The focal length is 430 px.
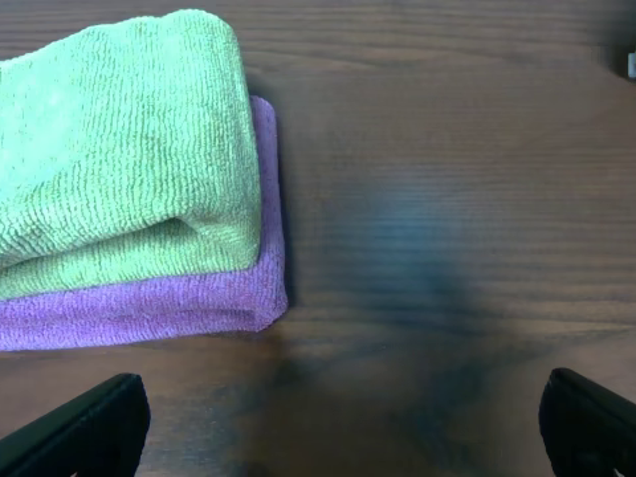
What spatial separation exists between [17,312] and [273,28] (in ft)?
0.78

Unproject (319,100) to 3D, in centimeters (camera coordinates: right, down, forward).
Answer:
(0.2, -8.5, 26.4)

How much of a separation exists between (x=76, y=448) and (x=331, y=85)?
240 millimetres

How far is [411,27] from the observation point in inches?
11.72

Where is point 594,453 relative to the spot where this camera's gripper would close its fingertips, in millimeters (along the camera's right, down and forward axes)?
(44, 2, -25)

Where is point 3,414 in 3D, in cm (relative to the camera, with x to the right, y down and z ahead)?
(-12.8, 7.2, 17.9)

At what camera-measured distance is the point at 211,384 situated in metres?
0.18

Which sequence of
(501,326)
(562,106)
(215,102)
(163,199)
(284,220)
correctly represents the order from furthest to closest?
1. (562,106)
2. (284,220)
3. (501,326)
4. (215,102)
5. (163,199)

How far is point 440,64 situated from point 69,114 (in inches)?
8.54

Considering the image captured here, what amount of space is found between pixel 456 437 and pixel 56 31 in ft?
1.19

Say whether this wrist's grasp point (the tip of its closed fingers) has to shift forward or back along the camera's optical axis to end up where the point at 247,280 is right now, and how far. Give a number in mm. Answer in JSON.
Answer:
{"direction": "forward", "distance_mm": 74}

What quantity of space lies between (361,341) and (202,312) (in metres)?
0.07

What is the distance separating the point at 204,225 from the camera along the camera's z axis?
0.15 metres

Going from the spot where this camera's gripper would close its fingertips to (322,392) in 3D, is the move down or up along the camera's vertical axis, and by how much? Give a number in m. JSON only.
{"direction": "down", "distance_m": 0.029}

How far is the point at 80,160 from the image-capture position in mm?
137

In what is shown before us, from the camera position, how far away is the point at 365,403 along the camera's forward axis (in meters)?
0.17

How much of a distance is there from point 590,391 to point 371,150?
0.605ft

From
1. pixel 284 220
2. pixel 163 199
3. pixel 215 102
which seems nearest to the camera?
pixel 163 199

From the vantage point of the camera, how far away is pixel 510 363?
0.580 feet

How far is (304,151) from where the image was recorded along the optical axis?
9.57 inches

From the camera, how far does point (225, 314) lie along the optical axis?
0.590ft

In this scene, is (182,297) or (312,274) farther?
(312,274)

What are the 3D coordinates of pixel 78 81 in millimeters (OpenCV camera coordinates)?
(-92, -60, 168)

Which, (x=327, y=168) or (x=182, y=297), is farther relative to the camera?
(x=327, y=168)

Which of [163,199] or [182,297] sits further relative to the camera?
[182,297]

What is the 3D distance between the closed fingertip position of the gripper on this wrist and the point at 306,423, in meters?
0.09

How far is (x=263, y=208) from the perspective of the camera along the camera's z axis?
192mm
